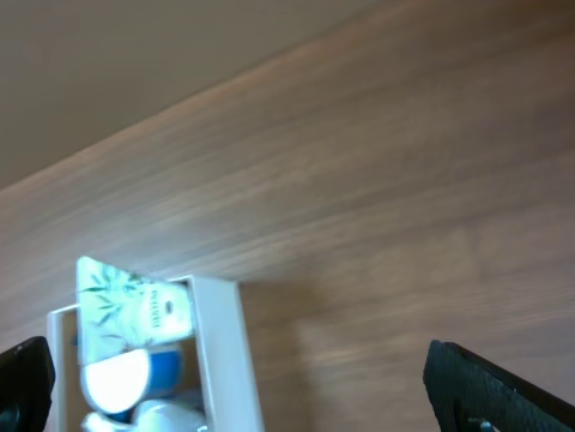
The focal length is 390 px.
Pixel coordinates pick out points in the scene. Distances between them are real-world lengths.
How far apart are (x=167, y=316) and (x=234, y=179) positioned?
8.42 inches

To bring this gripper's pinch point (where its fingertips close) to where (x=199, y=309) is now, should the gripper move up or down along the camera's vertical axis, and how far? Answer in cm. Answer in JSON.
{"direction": "down", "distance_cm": 5.3}

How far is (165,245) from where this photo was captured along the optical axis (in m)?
0.500

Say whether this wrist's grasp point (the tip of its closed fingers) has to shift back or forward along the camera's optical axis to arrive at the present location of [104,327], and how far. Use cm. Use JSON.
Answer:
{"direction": "forward", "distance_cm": 17.2}

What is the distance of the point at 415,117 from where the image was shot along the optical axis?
44.0 centimetres

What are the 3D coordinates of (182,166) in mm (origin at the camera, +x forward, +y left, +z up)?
(520, 144, 68)

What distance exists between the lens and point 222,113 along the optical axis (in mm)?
520

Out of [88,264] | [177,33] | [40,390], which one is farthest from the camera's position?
[177,33]

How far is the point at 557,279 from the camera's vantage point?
36.8 cm

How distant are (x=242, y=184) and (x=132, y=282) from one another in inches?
8.54

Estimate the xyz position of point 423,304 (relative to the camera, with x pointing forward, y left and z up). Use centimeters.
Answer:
(39.5, -13.2, -8.6)

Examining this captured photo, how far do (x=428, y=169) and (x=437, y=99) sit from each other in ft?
0.265

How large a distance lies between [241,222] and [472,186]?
253 mm

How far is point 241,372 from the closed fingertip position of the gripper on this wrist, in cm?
33.6

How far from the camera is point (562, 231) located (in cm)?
37.6

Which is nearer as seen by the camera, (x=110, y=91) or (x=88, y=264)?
(x=88, y=264)

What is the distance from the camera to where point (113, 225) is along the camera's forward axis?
53.5cm

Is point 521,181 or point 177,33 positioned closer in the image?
point 521,181

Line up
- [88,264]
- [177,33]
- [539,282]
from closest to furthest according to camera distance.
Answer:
[88,264]
[539,282]
[177,33]

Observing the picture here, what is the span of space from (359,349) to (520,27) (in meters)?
0.374

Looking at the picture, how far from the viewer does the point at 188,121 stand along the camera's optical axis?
534 millimetres

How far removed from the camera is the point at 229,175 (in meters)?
0.495

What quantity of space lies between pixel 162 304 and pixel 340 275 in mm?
192

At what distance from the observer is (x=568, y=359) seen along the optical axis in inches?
13.90

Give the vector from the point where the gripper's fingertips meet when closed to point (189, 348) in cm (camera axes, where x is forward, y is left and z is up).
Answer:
(36.3, 10.8, -12.4)

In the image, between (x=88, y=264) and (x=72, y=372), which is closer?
(x=88, y=264)

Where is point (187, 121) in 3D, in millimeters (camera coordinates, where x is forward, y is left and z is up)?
(535, 141, 132)
